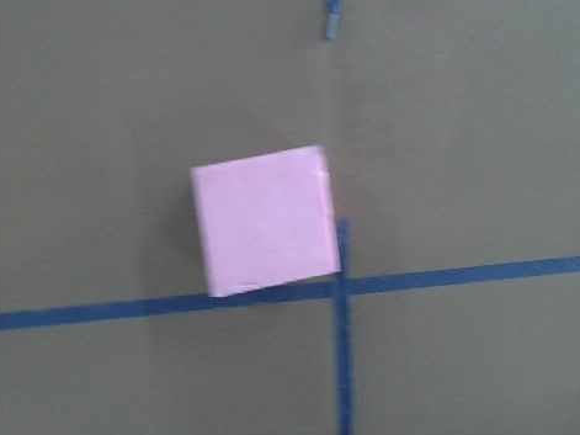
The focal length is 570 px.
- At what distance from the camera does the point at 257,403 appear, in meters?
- roughly 0.333 m
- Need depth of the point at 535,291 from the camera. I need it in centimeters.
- roughly 34.7 cm
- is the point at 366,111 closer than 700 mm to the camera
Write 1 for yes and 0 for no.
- 1
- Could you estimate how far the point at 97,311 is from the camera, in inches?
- roughly 12.7 in
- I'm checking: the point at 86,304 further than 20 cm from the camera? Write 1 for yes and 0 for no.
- 1
